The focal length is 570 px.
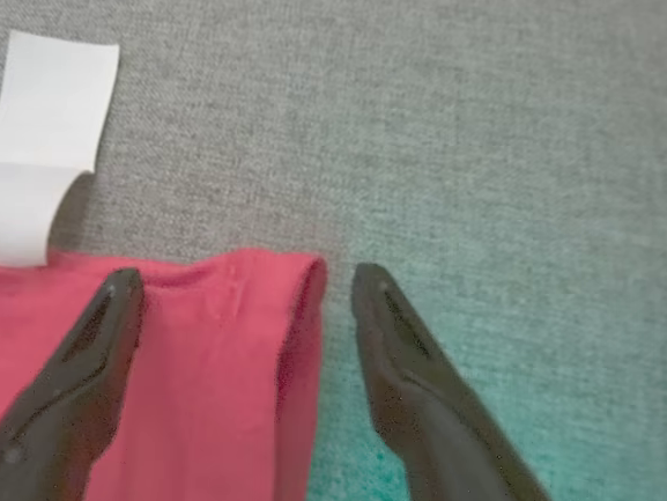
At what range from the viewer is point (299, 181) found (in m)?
0.12

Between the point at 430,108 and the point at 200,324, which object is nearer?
the point at 200,324

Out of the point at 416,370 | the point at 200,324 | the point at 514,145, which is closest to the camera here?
the point at 416,370

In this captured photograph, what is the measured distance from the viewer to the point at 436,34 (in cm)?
13.9

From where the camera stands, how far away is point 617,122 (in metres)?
0.13

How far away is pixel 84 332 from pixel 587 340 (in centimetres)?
9.1

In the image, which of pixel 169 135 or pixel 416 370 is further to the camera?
pixel 169 135

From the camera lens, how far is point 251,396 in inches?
3.93

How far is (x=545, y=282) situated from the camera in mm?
119

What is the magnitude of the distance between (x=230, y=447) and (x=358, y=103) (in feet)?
0.26

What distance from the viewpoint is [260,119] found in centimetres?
12.6

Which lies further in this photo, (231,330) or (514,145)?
(514,145)

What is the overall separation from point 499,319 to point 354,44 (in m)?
0.07

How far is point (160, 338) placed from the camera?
0.10m

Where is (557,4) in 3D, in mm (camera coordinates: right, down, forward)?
(53, -59, 144)

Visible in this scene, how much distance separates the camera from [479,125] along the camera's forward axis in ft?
0.43

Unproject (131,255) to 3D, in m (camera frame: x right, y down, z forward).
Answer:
(-0.041, 0.001, 0.112)

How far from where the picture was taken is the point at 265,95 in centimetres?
12.9

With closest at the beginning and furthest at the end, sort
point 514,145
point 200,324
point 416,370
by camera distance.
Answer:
point 416,370
point 200,324
point 514,145

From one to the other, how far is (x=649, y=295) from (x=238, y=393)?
8.1 centimetres

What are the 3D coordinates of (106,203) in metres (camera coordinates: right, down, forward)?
(-0.048, -0.010, 0.116)

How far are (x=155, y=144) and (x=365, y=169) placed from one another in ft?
0.15

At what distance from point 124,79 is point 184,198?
35mm
